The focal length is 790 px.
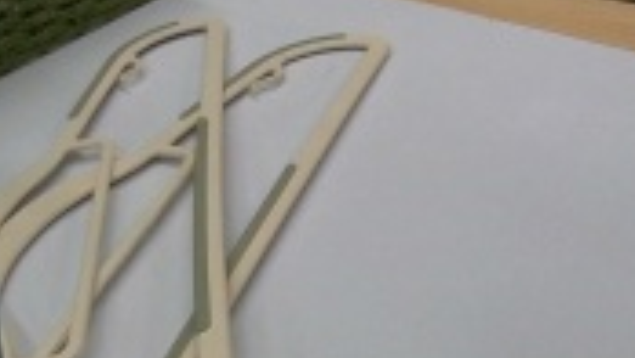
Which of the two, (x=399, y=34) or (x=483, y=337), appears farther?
(x=399, y=34)

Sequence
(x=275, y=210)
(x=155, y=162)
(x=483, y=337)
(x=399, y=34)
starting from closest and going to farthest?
(x=483, y=337) < (x=275, y=210) < (x=155, y=162) < (x=399, y=34)

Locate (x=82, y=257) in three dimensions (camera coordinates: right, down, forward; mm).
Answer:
(-101, 34, 335)

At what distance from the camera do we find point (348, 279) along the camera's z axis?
314mm

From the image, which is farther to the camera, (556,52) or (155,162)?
(556,52)

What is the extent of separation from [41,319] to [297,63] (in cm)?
21.4

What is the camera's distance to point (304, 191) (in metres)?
0.361

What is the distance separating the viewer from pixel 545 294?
29.6cm

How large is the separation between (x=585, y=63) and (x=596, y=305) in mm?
176

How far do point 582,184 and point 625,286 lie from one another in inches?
2.46

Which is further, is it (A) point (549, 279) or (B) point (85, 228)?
(B) point (85, 228)

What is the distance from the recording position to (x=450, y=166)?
1.198ft

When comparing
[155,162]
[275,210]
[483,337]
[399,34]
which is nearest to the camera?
[483,337]

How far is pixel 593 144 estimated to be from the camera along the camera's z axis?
0.367 meters

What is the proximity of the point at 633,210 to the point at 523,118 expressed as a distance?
79 millimetres

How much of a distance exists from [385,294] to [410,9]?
249 mm

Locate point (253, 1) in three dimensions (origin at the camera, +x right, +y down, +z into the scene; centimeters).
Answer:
(-4.3, -11.8, 53.1)

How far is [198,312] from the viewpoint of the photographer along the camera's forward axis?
0.978 ft

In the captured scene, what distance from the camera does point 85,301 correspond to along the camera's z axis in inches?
12.31

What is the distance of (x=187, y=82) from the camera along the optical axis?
0.454 meters

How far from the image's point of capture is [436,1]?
544 millimetres

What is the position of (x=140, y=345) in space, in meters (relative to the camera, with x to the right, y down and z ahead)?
(-0.067, 0.063, 0.296)
